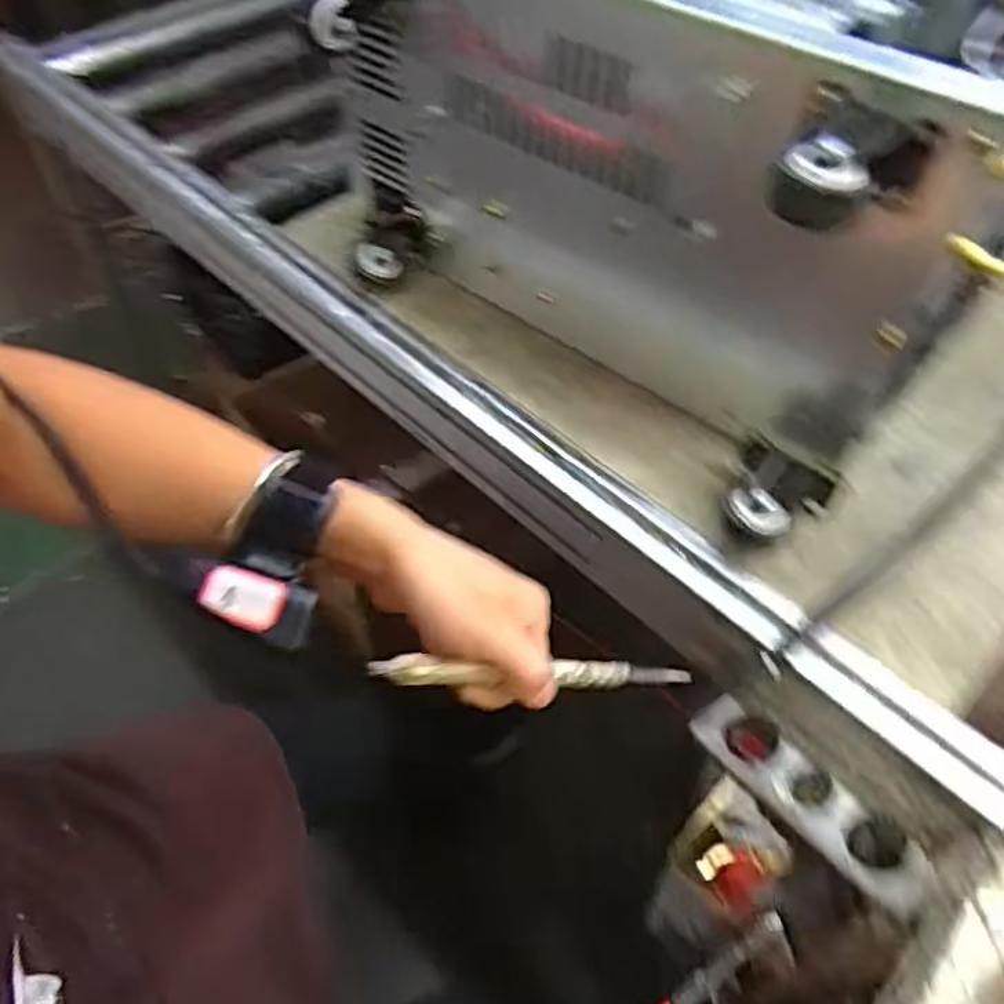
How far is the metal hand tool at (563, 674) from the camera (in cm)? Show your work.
Opposite edges: (368, 670), (690, 674)
Actual size parallel to the image plane ≈ 16.8 cm
Apparent size = √((690 - 368)² + (674 - 670)²) = 322 px
Focal length ≈ 810 px
Distance = focal length × actual size / apparent size = 810 × 16.8 / 322 = 42.3 cm
